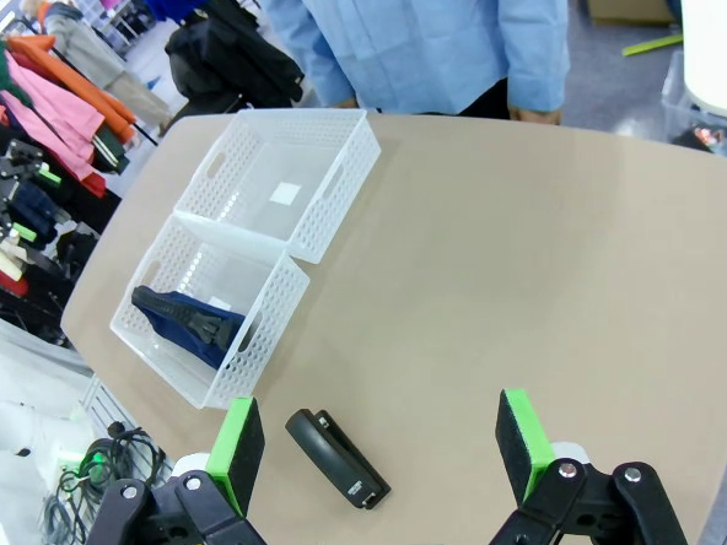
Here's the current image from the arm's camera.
Who's farther from the camera here, the spot at pixel <247, 293> or the spot at pixel <80, 171>?
Answer:
spot at pixel <80, 171>
Looking at this photo, what's the depth of the spot at pixel <698, 370>? [feet] Digits only.
Answer:
1.0
Give the depth of the spot at pixel <91, 5> relative to the camera. [feet] Digits only.
Answer:
12.2
How far into the scene is the spot at pixel <119, 84>, counting from the camera? [feet] Digits only.
Answer:
8.3
Estimate how far from the lens the spot at pixel <145, 103> is. [feet] Digits only.
Answer:
9.0
Less than 1ft from the camera: is that where the spot at pixel <592, 264> is? Write 1 for yes and 0 for no.
Answer:
0
How far is the spot at pixel <698, 370> from the spot at pixel <119, 84>? [feet] Digits only.
Answer:
10.7
Find the distance between the spot at pixel <145, 103> and the spot at pixel <80, 171>. [feet] Digits only.
Answer:
4.6
